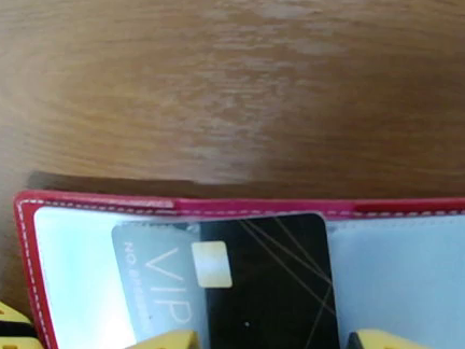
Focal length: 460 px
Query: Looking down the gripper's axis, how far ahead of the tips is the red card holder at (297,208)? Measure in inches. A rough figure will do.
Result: 1 in
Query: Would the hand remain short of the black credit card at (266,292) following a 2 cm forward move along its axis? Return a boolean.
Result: false
